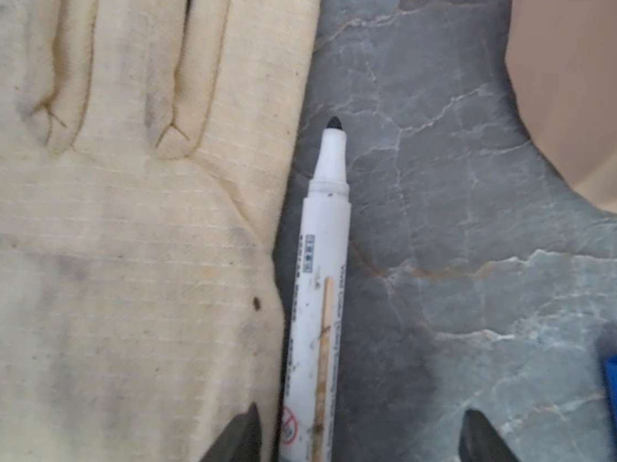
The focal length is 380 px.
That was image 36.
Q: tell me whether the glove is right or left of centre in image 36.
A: Left
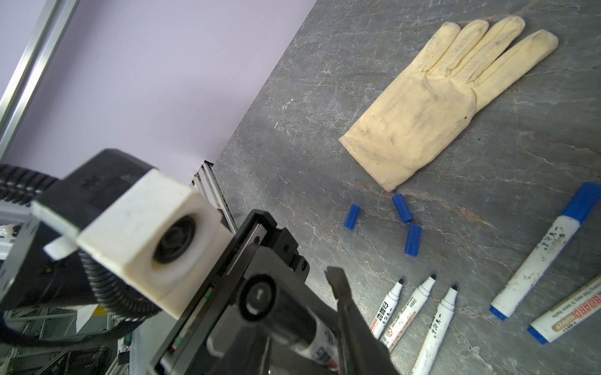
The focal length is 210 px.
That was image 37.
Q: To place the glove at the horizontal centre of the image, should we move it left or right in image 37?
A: Left
